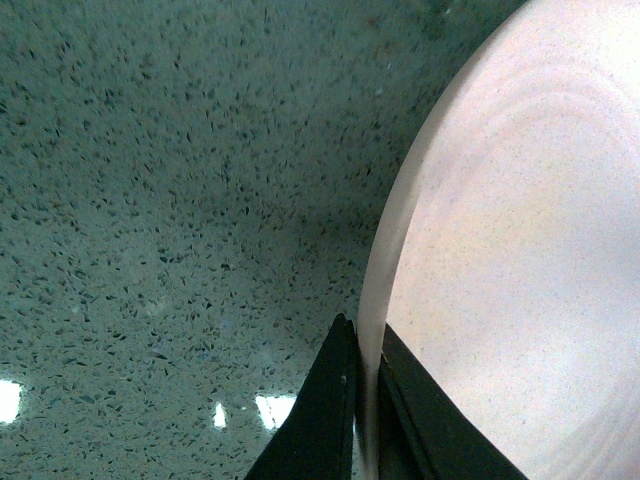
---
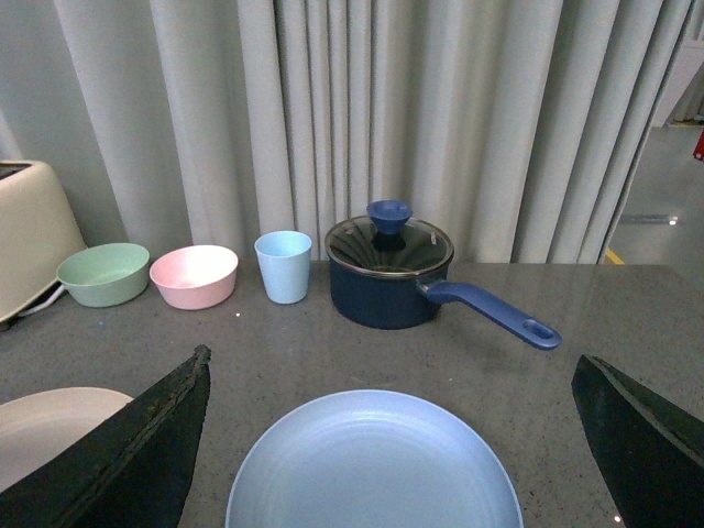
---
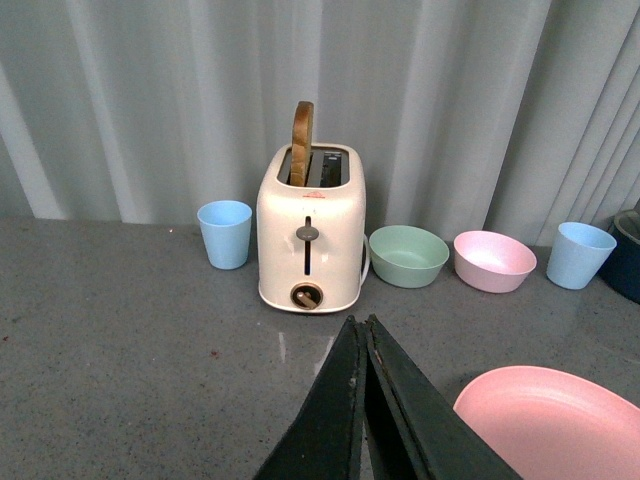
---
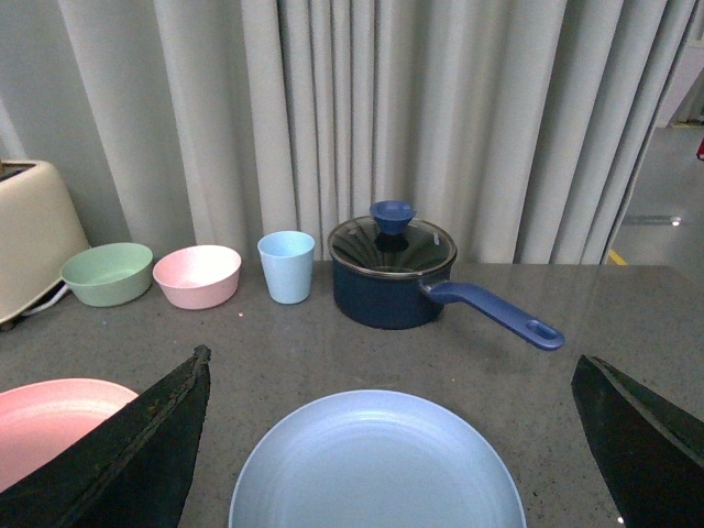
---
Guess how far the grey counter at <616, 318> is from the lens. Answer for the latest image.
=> 589 mm
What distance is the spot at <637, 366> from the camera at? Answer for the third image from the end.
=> 507 mm
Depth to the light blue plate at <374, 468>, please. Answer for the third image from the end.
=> 376 mm
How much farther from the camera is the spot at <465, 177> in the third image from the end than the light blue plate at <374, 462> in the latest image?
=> 302 mm
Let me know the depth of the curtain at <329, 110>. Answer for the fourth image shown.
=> 578 mm
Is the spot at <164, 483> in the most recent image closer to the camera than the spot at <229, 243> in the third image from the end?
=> Yes
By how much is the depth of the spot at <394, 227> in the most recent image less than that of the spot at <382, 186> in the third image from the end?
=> 99 mm
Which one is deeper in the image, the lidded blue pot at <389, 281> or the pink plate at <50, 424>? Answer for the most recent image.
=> The lidded blue pot
